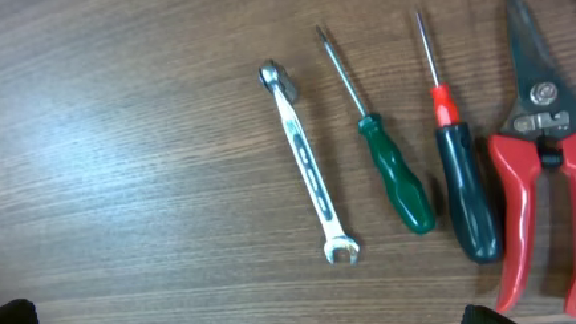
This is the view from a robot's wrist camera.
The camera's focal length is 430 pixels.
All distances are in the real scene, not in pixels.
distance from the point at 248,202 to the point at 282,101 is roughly 7 centimeters
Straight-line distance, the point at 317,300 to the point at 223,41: 18 centimeters.
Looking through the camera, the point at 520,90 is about 24 centimeters away.
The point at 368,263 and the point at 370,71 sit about 12 centimeters from each other.
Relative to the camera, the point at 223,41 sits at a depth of 29 centimeters.
